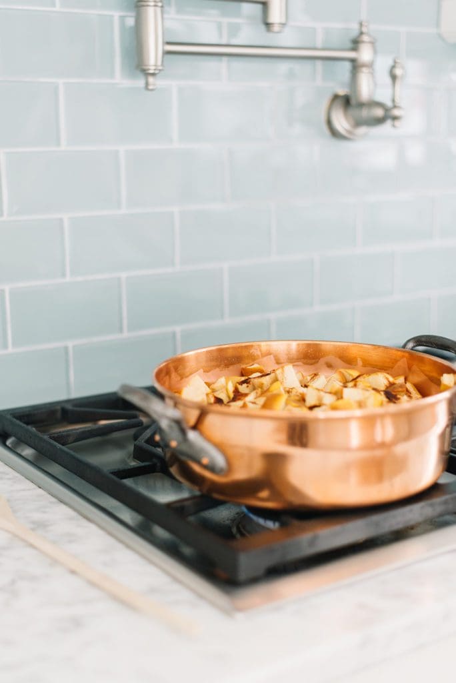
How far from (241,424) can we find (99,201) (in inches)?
24.1

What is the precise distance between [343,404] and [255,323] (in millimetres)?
624

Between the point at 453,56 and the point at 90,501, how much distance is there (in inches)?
43.9

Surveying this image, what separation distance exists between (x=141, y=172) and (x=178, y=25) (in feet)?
0.75

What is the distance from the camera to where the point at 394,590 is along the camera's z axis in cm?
73

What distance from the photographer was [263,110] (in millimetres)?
1366

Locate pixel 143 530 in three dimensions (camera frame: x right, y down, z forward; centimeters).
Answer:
(-9, 19, 84)

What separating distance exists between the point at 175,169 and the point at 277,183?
193 mm

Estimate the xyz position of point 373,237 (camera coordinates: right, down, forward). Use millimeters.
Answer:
(265, -191, 1530)

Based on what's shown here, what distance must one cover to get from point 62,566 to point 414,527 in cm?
36

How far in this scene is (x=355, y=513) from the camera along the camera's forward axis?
80 centimetres

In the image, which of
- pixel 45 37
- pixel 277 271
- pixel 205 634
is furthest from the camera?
pixel 277 271

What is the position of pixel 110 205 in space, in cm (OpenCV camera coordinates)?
(-18, -21, 127)

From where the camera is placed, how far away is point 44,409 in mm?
1183

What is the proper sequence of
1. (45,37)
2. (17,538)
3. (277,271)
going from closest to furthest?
(17,538) → (45,37) → (277,271)

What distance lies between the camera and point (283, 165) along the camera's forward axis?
1408 mm

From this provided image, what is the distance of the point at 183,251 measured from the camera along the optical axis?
4.41ft

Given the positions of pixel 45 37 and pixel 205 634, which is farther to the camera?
pixel 45 37

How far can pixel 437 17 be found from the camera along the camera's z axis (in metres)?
1.52

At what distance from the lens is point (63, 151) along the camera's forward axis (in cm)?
122

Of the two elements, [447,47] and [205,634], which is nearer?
[205,634]

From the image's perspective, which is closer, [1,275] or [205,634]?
[205,634]

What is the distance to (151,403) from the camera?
74 cm
